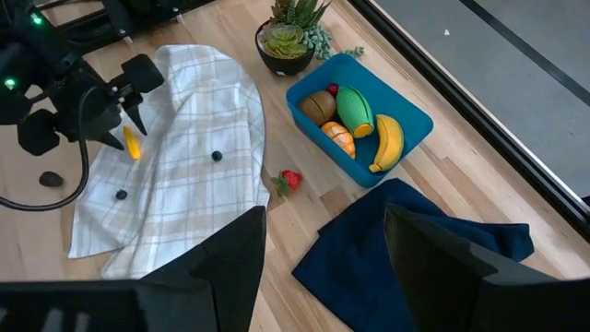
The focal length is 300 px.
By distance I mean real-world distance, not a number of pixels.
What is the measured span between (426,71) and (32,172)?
664 mm

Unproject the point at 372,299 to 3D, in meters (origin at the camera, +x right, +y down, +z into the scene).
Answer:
(0.090, 0.167, 0.376)

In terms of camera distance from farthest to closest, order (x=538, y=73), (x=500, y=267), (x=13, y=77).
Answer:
(x=538, y=73) → (x=13, y=77) → (x=500, y=267)

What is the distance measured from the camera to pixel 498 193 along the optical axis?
435 mm

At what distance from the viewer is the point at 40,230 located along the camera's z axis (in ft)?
1.40

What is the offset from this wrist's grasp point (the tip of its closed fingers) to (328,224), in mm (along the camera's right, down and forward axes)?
(28, 62, 310)

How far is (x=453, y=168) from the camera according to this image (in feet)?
1.49

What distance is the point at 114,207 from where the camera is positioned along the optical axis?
1.418ft

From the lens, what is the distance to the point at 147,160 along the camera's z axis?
1.510 ft

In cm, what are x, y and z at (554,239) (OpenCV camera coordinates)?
(34.6, 9.9, 40.6)

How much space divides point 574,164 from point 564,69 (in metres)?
0.59

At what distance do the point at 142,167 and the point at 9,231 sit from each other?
0.659 ft

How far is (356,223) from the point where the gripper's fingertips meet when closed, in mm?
314

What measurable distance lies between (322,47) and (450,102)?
23.3 centimetres

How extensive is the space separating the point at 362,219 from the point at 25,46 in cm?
42.5

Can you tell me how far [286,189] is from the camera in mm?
425

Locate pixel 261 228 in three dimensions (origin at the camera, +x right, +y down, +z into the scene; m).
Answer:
(-0.012, 0.019, 0.092)

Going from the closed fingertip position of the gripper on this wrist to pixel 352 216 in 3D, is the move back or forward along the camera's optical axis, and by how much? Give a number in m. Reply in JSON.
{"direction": "forward", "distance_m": 0.307}

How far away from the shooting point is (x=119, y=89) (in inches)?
15.72

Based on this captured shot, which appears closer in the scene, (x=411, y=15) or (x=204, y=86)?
(x=204, y=86)

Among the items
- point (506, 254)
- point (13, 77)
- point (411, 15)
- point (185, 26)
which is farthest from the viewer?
point (411, 15)

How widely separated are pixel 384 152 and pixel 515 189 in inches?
7.94

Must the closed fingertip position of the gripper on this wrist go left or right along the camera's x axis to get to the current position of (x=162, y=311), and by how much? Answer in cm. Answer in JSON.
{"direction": "left", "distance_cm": 3.0}

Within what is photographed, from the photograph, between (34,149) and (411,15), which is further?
(411,15)

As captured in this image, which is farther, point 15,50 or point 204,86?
point 204,86

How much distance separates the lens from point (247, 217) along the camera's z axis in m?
0.09

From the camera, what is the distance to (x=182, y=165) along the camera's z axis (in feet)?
1.46
